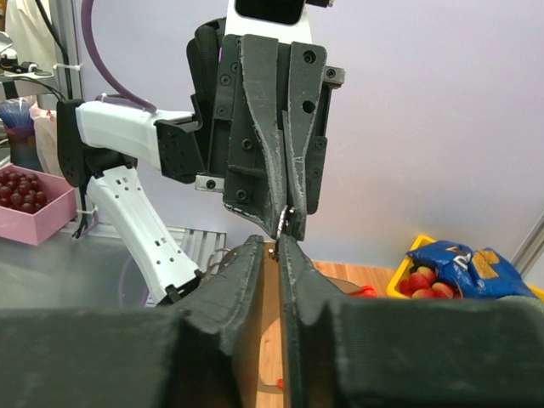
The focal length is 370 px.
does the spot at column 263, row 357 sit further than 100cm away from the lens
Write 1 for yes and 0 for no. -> 0
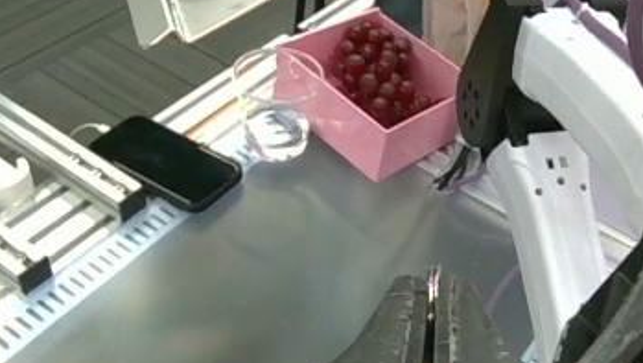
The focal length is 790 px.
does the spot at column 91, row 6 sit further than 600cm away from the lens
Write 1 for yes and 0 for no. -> 0
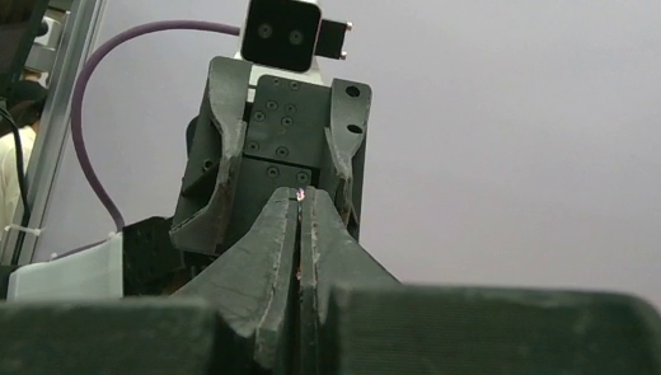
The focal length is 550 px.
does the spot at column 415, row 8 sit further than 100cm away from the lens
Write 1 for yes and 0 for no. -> 0
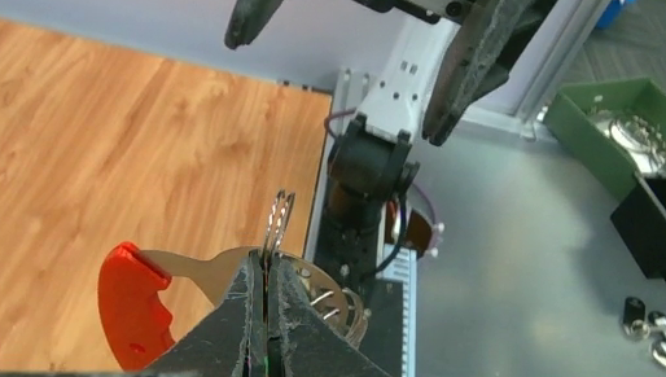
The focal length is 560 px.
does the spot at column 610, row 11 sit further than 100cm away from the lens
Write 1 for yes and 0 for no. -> 1
